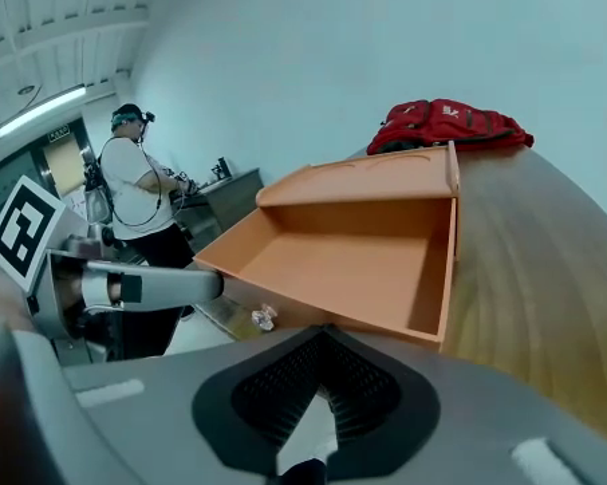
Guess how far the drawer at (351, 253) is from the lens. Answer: 20.1 cm.
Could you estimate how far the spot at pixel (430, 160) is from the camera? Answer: 19.4 cm.
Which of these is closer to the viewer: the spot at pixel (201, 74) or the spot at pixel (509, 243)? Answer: The spot at pixel (509, 243).
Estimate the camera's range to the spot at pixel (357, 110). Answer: 83.3 cm.
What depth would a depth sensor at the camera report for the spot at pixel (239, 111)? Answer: 125.3 cm.
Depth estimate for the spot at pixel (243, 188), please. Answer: 141.8 cm.
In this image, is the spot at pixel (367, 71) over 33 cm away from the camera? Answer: Yes.
